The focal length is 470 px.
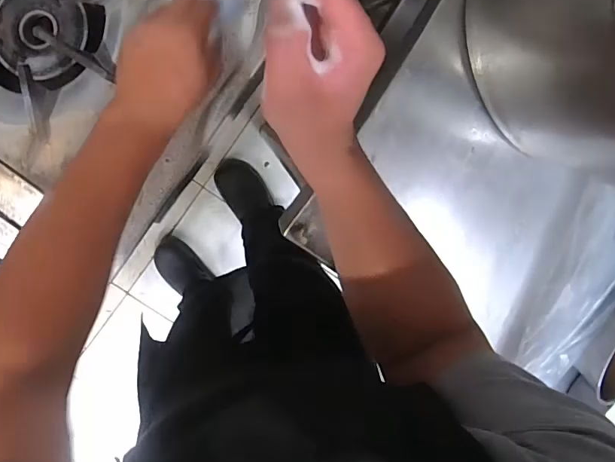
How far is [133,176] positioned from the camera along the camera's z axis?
344 mm

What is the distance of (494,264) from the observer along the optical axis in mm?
468

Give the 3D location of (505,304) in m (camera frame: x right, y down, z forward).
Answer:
(0.227, 0.084, 0.481)

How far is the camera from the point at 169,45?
33.9 cm

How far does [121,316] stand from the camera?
1.26m

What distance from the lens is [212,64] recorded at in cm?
38.3

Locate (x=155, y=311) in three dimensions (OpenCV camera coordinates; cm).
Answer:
(-42.9, 23.9, 128.0)

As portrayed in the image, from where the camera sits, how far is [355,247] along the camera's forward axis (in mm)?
346

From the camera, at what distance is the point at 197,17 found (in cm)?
34.7

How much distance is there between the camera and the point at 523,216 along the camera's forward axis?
1.501 feet

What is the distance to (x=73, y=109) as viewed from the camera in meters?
0.44
